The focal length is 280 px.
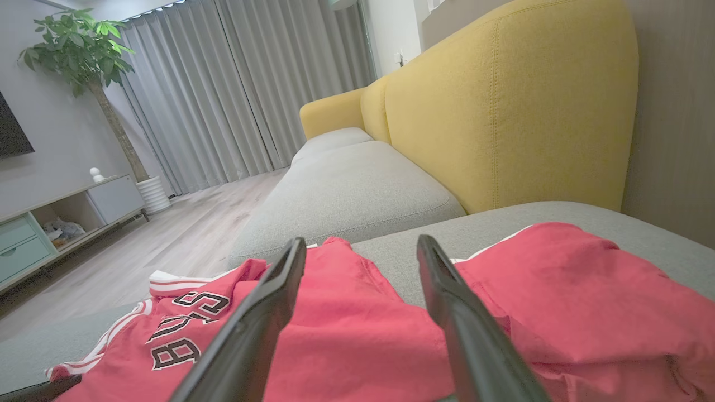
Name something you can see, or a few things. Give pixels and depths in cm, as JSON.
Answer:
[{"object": "low cabinet", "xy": [67, 212], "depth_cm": 212.7}]

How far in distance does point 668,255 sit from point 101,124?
13.097 ft

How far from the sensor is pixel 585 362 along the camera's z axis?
0.147m

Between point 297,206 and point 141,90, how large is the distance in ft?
12.354

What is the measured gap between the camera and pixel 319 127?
2698 millimetres

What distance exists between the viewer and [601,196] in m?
0.539

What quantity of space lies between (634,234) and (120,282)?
2.030m

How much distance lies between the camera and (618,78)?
0.450 metres

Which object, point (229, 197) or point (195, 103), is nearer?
point (229, 197)

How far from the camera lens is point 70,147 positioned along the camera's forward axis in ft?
7.676

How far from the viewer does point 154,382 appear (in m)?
0.239

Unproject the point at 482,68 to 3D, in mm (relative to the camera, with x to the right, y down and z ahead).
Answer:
(220, -273, 482)

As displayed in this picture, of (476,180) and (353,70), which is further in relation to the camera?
(353,70)

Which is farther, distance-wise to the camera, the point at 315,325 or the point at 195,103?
the point at 195,103

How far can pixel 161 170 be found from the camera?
3479mm

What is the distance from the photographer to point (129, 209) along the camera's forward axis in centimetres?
245.5

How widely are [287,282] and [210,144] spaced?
3.968 metres

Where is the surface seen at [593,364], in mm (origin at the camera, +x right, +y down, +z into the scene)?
(132, 80, 149)
